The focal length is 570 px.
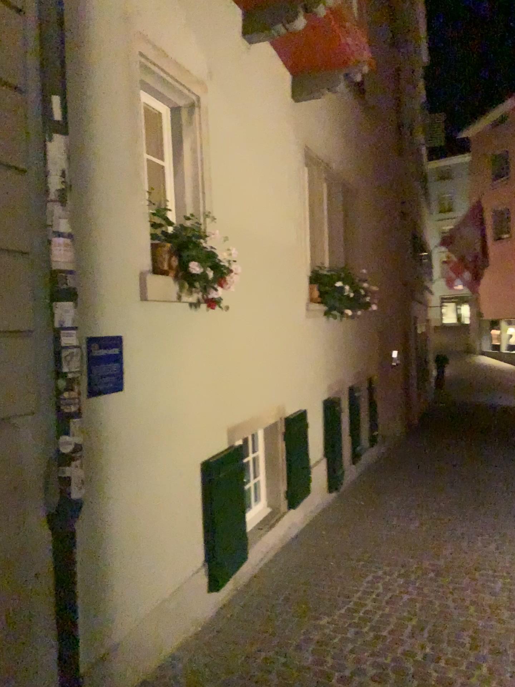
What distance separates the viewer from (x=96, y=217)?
2.68m

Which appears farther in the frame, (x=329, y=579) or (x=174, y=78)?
(x=329, y=579)

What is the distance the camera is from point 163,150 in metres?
3.32

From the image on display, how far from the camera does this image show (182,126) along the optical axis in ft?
11.8

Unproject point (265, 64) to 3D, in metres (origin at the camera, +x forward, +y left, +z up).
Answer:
(4.82, -0.08, 2.28)

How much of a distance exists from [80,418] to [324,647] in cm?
195

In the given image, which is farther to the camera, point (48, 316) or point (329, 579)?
point (329, 579)

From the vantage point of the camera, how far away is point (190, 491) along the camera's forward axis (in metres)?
3.44

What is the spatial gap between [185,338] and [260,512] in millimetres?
2057

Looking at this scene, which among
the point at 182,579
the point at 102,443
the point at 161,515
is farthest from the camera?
the point at 182,579

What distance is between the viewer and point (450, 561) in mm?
4445

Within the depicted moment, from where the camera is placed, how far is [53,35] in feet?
7.77

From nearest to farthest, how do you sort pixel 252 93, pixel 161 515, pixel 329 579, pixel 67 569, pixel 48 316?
pixel 48 316 < pixel 67 569 < pixel 161 515 < pixel 329 579 < pixel 252 93

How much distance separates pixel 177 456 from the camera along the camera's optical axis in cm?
330

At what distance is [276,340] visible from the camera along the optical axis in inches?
194

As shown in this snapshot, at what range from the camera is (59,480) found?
2346 millimetres

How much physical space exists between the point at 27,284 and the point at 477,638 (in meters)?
3.10

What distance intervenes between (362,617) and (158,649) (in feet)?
4.25

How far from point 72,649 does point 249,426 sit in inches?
88.5

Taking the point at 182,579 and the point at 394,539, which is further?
the point at 394,539

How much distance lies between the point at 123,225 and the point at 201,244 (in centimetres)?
51

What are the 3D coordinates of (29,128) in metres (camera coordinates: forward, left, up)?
(2.22, 0.88, 0.80)

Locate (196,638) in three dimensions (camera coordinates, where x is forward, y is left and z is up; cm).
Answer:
(331, 35, -175)
